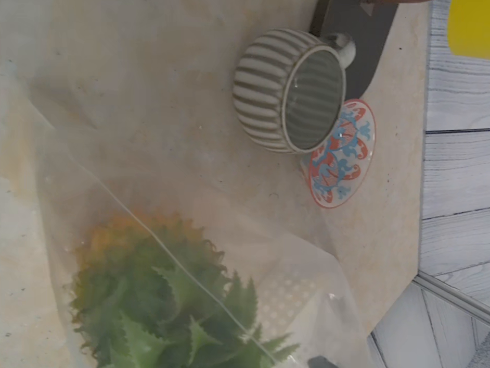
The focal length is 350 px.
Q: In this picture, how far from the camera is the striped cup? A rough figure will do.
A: 33 cm
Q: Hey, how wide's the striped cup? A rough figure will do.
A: 11 cm
